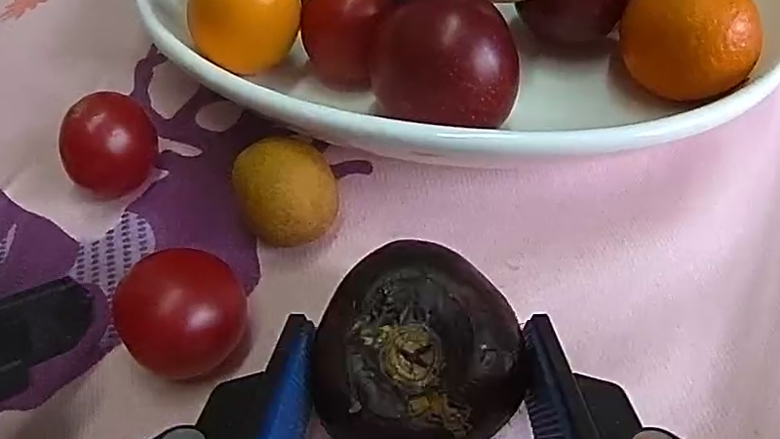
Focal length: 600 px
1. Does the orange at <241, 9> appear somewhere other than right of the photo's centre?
Yes
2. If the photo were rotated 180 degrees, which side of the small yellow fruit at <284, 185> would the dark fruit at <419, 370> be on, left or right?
Left
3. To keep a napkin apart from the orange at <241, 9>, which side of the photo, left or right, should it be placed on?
Right
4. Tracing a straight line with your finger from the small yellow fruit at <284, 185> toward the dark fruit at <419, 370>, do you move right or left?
Right
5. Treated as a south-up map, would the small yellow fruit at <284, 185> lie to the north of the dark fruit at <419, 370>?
No
